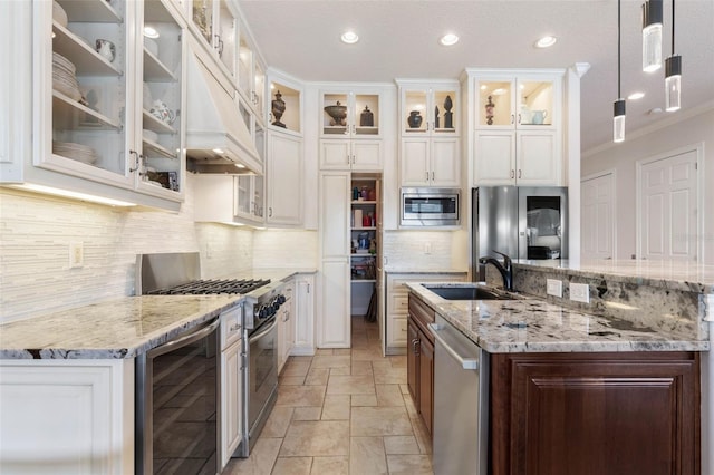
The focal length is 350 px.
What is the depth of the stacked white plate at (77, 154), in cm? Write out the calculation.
Opposite edges: (52, 144), (96, 157)
Actual size: about 15.8 cm
Size in the image = sqrt((96 - 52)^2 + (157 - 144)^2) = 46 px
Distance = focal length * actual size / size in the image = 350 * 15.8 / 46 = 120.2 cm
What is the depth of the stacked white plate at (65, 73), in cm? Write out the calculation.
Opposite edges: (53, 52), (80, 101)
Actual size: about 18.7 cm
Size in the image = sqrt((80 - 53)^2 + (101 - 52)^2) = 56 px
Distance = focal length * actual size / size in the image = 350 * 18.7 / 56 = 116.9 cm
